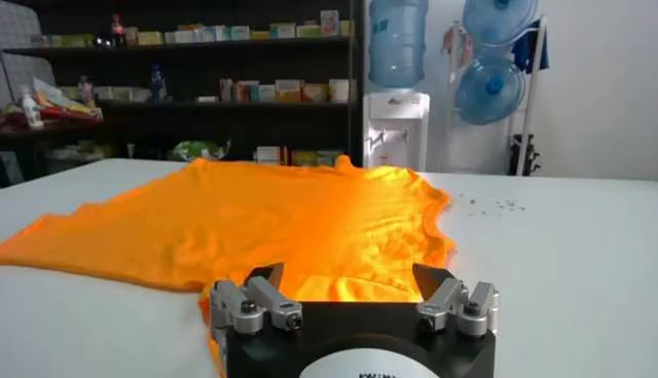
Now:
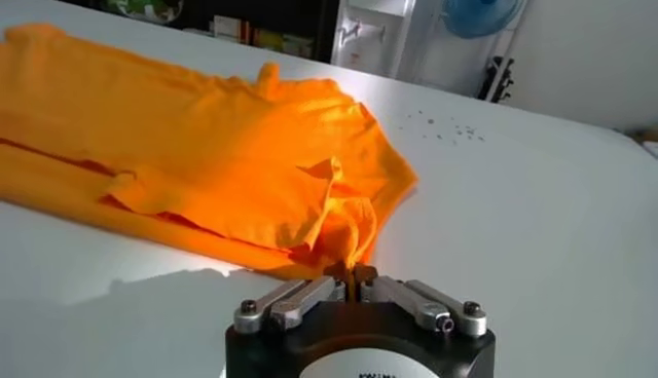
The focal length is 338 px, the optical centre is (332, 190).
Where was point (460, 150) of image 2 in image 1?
[505, 221]
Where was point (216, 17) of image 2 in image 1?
[258, 148]
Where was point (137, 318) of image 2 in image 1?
out of view
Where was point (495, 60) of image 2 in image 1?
[515, 138]
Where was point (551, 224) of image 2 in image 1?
[614, 273]
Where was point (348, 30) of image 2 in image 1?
[374, 138]
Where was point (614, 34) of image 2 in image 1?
[623, 96]
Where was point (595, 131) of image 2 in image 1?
[633, 185]
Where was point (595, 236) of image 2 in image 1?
out of view
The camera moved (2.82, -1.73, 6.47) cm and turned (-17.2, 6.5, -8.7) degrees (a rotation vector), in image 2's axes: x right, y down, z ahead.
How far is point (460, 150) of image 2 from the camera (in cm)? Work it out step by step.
Same point in image 1: (505, 221)
Lens distortion: small
With the camera's turn undone = (505, 221) rotated by (17.2, -6.5, 8.7) degrees = (461, 142)
Disparity in y = 142 - 150 = -8 px, too small to triangulate
Depth by eye ≈ 40.9 cm
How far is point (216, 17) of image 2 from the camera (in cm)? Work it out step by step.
Same point in image 1: (258, 148)
Lens distortion: small
With the camera's turn undone = (258, 148) rotated by (17.2, -6.5, 8.7) degrees = (224, 19)
Disparity in x = 224 - 216 = 8 px, too small to triangulate
Depth by eye ≈ 173.0 cm
